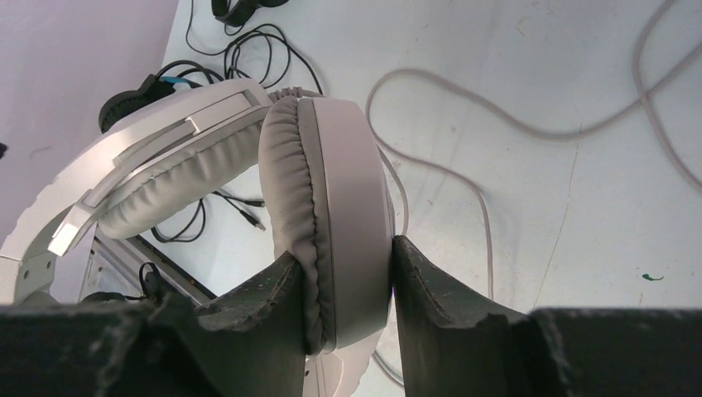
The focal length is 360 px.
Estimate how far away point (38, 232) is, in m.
0.170
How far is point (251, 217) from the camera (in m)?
0.489
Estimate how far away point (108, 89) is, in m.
0.642
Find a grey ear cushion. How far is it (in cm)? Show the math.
Location: (290, 165)
Edges: (281, 99), (317, 352)
Span in pixels = √((317 − 281)² + (352 − 99)²) = 256 px
Actual span ≈ 9.0 cm
Distance = focal length × actual span / span in pixels = 360 × 9.0 / 256 = 12.7 cm
